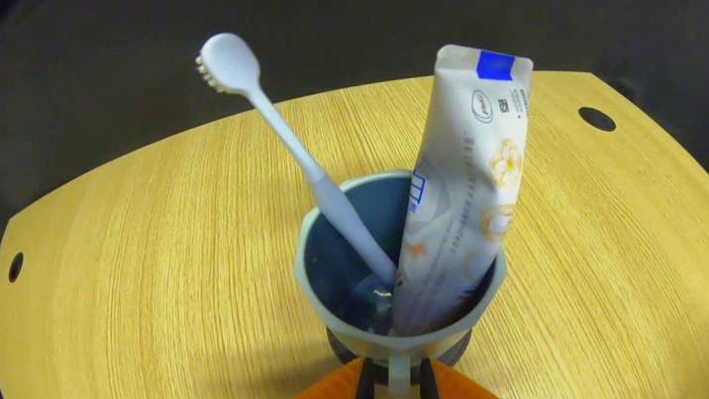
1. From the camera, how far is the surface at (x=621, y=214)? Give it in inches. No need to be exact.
11 in.
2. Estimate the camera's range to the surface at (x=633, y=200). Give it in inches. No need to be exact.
11 in from the camera.
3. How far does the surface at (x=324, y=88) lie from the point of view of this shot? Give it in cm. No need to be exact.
It's about 38 cm away.
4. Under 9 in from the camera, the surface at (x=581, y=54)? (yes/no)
no
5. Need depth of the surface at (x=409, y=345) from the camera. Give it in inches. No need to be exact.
About 4 in.
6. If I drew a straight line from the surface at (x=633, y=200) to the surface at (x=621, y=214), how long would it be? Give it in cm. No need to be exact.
My estimate is 4 cm.
